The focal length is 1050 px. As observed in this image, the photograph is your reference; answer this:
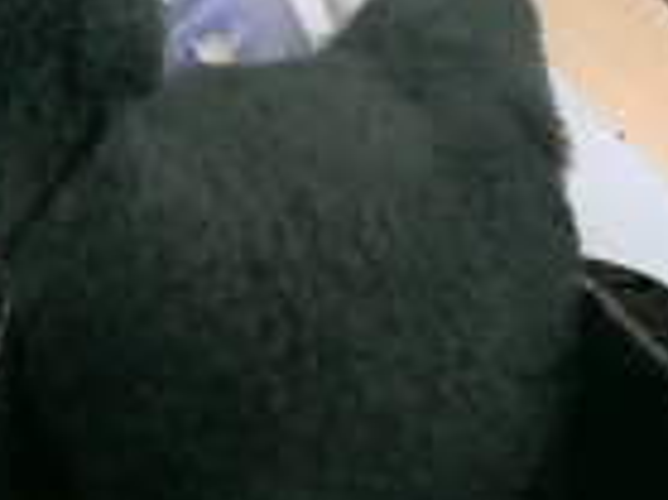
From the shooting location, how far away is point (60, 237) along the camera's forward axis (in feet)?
0.242

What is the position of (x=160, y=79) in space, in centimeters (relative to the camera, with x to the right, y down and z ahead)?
(-1.3, -1.3, 8.0)

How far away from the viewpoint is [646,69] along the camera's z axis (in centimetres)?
41.8

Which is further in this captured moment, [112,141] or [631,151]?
[631,151]

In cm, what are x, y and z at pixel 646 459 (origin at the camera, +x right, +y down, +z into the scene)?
(2.3, 1.6, 8.2)

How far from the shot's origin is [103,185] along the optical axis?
0.241ft

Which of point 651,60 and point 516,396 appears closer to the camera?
point 516,396

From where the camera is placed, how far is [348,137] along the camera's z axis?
7.9 centimetres

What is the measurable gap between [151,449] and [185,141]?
22 mm

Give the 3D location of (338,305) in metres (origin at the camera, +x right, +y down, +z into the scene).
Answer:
(0.000, 0.004, 0.073)

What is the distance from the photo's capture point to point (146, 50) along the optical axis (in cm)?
7.8

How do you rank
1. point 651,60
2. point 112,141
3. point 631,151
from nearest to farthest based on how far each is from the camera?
point 112,141 < point 631,151 < point 651,60

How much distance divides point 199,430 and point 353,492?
0.037ft

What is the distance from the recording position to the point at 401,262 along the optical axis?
0.076 metres

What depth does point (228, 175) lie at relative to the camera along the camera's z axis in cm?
7.4

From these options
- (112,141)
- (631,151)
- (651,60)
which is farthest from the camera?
(651,60)

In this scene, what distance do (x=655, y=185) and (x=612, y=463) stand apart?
0.964 ft

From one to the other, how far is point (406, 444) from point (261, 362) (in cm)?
1.2

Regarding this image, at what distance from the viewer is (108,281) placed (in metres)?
0.072

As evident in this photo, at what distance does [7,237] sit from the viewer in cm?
7.7

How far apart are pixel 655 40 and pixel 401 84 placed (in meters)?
0.365
